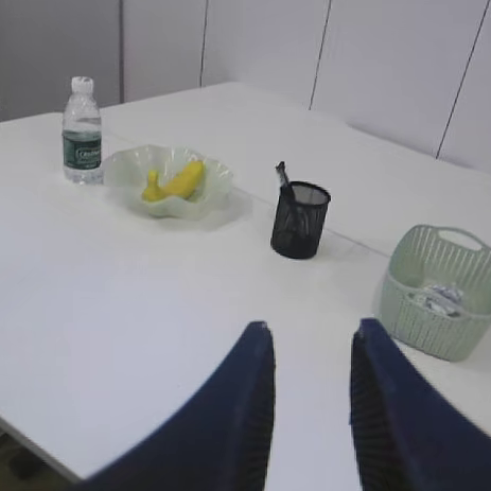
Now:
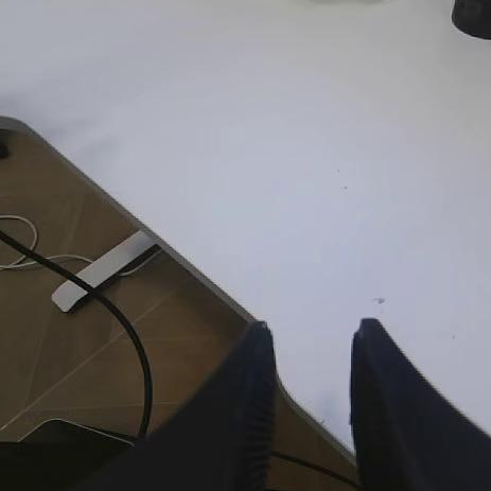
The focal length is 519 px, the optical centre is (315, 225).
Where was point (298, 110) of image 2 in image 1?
[146, 317]
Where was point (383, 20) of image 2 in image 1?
[218, 244]
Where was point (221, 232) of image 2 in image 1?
[72, 426]
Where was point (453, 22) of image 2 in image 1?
[271, 246]
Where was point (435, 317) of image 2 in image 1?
hidden
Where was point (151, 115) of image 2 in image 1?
[14, 325]
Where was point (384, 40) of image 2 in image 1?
[219, 259]
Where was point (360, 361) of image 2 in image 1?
on the gripper
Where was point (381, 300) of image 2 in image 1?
hidden
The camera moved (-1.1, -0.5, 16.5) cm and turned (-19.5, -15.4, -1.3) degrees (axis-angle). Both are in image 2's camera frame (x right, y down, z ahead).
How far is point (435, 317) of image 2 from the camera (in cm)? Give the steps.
Match in image 1: hidden, so can't triangulate
Depth: about 37.7 cm
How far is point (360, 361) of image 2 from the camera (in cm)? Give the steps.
Match in image 1: it moves with the camera, so can't triangulate
Depth: about 10.3 cm
